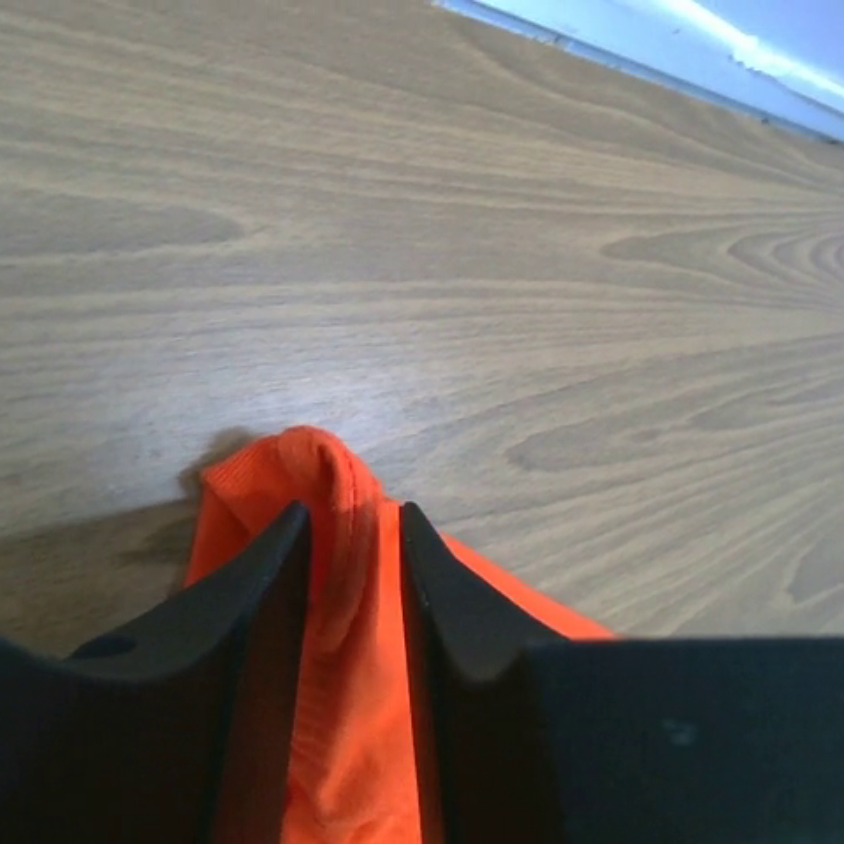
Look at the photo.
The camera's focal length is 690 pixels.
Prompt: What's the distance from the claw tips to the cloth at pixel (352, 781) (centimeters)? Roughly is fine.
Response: Approximately 6 cm

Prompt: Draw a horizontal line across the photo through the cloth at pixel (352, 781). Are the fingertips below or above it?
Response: Above

